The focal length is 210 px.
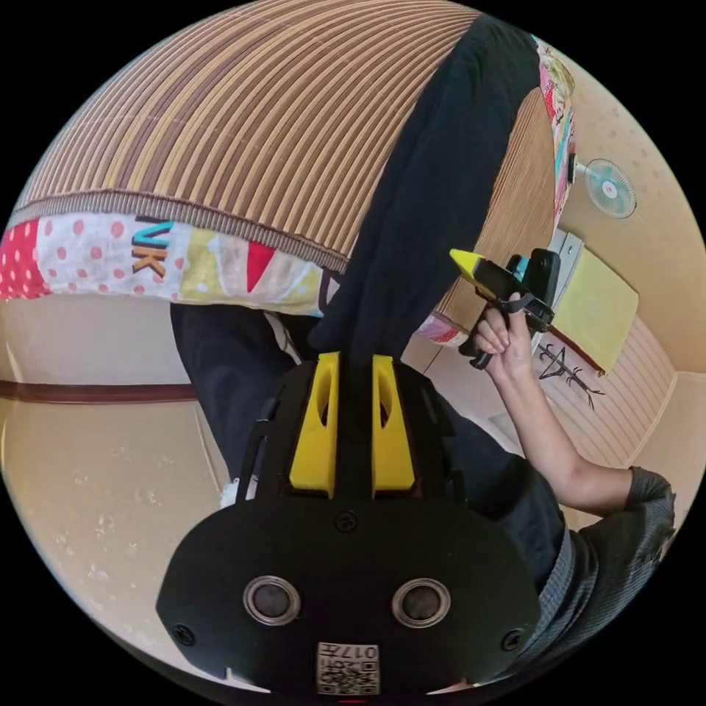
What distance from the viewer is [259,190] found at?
0.13 meters

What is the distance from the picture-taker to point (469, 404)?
2.60 meters

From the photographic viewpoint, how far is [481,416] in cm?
248.8

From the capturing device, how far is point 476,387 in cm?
249.7

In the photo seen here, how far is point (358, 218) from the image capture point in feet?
0.66
